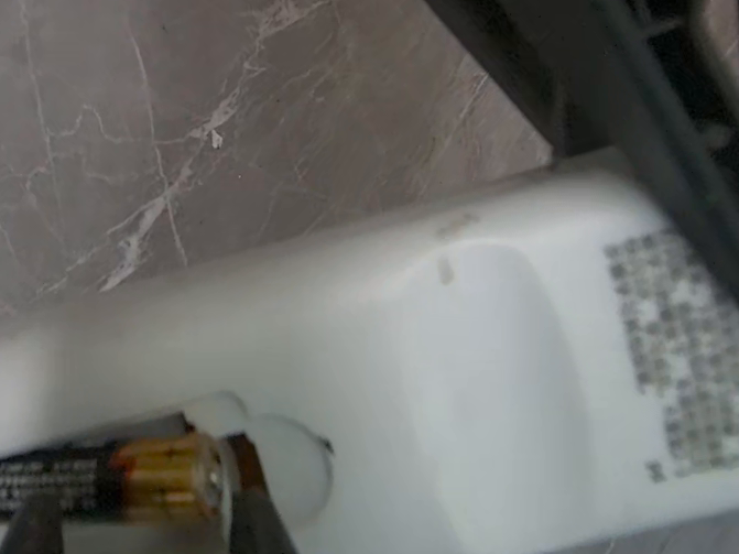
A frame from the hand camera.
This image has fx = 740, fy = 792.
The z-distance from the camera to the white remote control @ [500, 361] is 111mm.
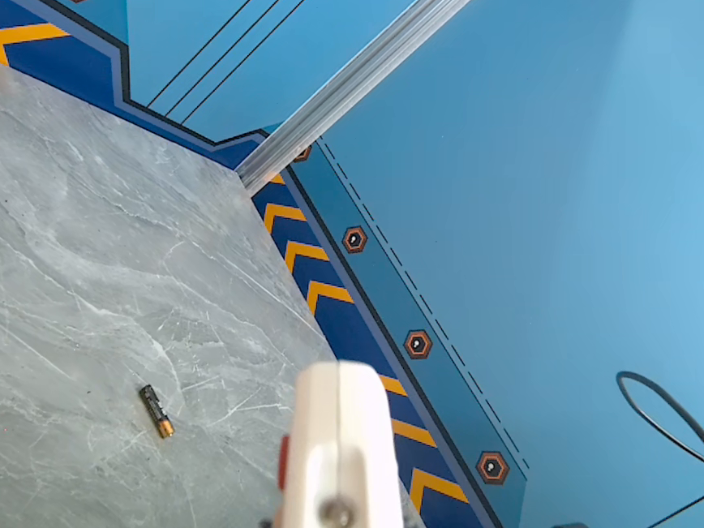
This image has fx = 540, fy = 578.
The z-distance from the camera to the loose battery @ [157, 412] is 454mm.
